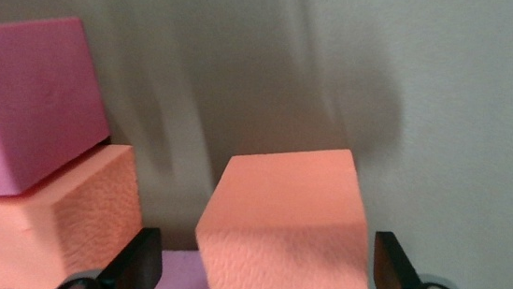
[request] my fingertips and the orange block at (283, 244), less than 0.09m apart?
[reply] yes
